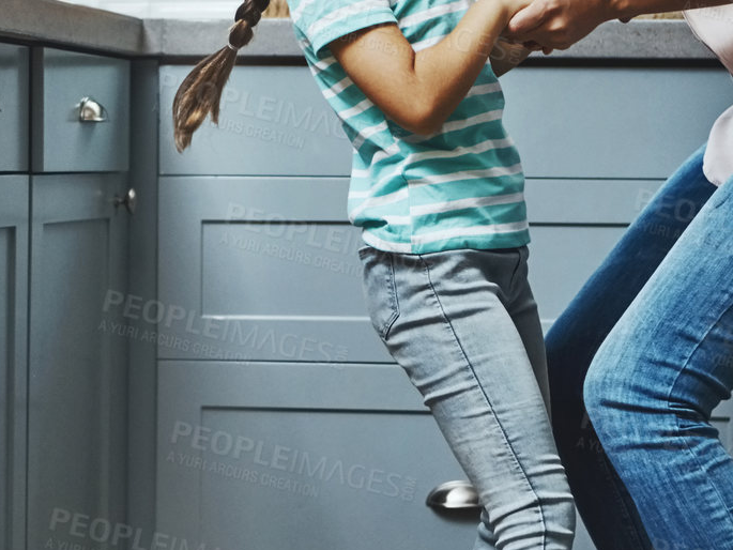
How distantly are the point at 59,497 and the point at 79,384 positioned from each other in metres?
0.15

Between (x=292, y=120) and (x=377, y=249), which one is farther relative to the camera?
(x=292, y=120)

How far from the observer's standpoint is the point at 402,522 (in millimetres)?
2326

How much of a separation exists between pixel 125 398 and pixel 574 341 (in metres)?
0.81

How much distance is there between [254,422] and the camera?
232cm

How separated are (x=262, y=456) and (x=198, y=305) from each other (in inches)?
8.8

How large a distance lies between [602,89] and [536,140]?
11cm

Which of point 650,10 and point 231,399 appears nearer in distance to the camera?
point 650,10

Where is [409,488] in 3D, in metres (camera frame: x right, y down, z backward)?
(0.06, 0.29, -2.32)

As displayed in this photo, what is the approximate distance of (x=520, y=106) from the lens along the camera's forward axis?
2.27m

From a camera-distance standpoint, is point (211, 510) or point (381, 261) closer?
point (381, 261)

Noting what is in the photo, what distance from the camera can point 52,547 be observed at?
2.06m

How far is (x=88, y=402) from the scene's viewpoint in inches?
86.3

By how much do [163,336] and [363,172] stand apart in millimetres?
809

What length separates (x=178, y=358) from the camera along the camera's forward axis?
91.7 inches

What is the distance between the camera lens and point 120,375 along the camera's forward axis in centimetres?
232

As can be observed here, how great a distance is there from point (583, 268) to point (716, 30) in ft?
2.55

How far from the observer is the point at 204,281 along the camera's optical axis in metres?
2.33

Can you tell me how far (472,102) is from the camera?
1.58 meters

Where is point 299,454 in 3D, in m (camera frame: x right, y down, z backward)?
(-0.09, 0.24, -2.32)

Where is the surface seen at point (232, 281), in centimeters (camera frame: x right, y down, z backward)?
(-18, 1, -232)
